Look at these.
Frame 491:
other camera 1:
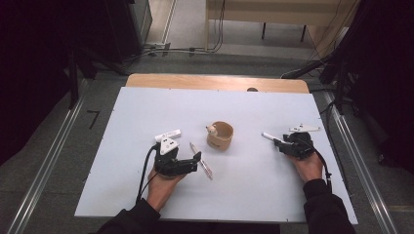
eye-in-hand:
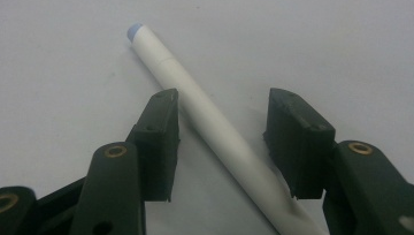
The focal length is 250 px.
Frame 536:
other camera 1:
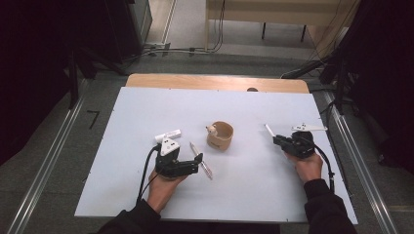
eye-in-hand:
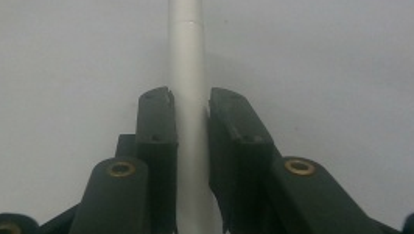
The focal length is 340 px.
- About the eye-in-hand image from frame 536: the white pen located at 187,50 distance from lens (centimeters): 10.3
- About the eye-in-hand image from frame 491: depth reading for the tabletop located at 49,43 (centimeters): 13.0
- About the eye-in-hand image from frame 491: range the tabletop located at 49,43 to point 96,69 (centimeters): 3.3
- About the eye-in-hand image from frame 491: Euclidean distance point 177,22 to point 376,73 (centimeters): 10.5
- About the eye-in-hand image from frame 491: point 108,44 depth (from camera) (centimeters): 12.9
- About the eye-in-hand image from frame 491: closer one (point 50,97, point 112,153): point 112,153
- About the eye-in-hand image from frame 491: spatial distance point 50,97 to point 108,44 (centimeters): 3.9
